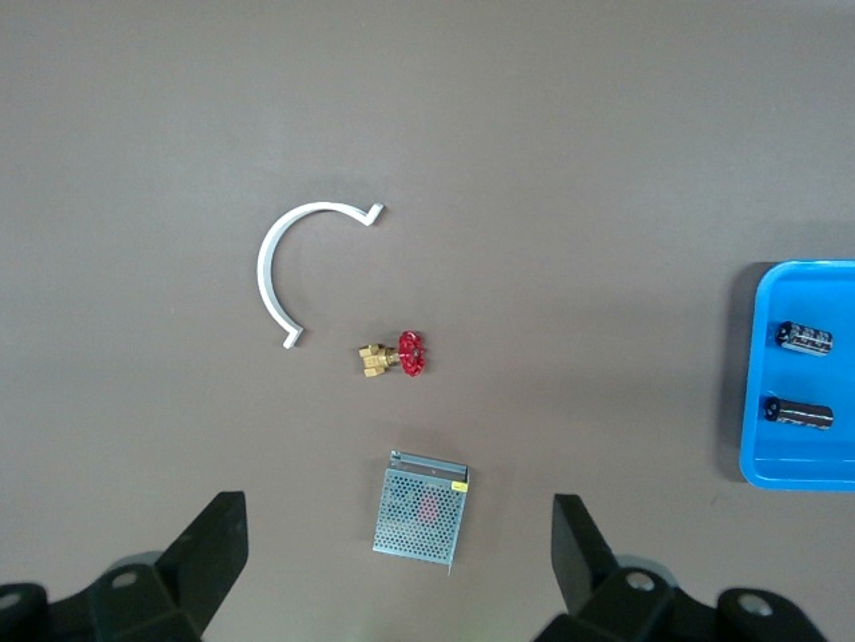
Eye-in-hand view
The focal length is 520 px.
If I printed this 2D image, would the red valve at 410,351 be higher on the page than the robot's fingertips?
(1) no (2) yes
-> (2) yes
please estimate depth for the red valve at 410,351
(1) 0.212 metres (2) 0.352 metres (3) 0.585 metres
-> (3) 0.585 metres
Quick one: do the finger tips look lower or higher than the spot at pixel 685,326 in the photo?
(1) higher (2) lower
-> (2) lower
